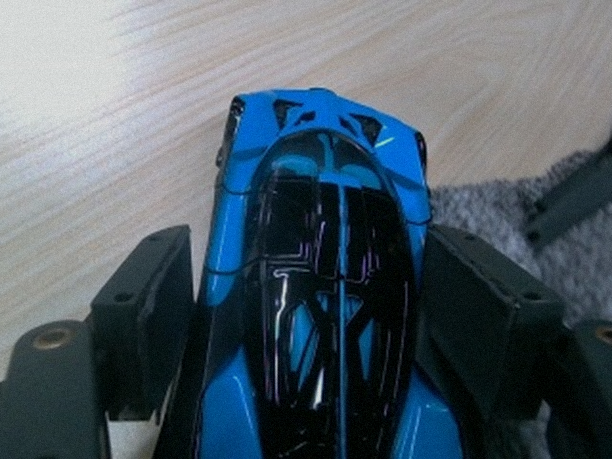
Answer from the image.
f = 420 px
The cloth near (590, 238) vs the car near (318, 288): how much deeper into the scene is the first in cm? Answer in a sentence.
Relative to the camera, the cloth near (590, 238) is deeper than the car near (318, 288) by 3.4 centimetres.

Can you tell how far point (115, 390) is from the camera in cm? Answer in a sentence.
From the lens, point (115, 390) is about 6.4 centimetres away.

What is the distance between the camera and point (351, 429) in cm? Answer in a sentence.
The estimated depth of point (351, 429) from the camera is 7.4 centimetres.

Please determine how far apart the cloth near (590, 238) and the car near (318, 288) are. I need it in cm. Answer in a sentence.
The estimated distance from the car near (318, 288) to the cloth near (590, 238) is 8.1 centimetres.

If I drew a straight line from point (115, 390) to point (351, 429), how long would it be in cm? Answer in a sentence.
Taking depth into account, point (115, 390) and point (351, 429) are 4.1 centimetres apart.

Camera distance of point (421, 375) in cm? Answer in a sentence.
Point (421, 375) lies at roughly 8.4 centimetres from the camera.

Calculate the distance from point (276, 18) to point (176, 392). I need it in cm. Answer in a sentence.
The real-world distance between point (276, 18) and point (176, 392) is approximately 19.1 centimetres.

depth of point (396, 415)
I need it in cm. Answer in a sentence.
The z-distance from the camera to point (396, 415) is 7.8 centimetres.

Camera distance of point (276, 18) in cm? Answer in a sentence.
Point (276, 18) sits 20.9 centimetres from the camera.

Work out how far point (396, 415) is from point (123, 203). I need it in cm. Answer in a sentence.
The distance of point (396, 415) from point (123, 203) is about 10.2 centimetres.

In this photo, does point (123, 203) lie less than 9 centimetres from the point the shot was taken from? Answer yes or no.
no

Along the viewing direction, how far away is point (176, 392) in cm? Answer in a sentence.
Seen from the camera, point (176, 392) lies at a depth of 7.9 centimetres.

